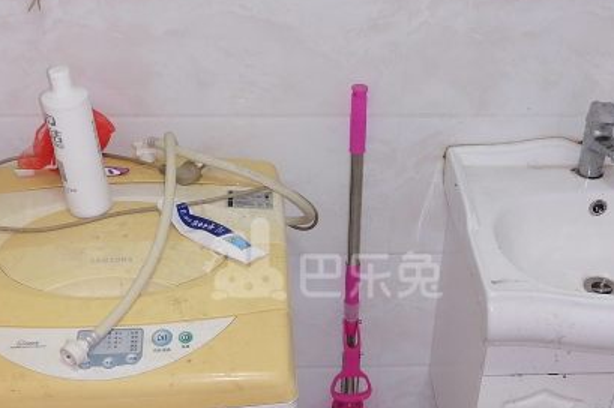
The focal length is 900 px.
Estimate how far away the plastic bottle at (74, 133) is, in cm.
135.3
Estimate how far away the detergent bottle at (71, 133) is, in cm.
135.3
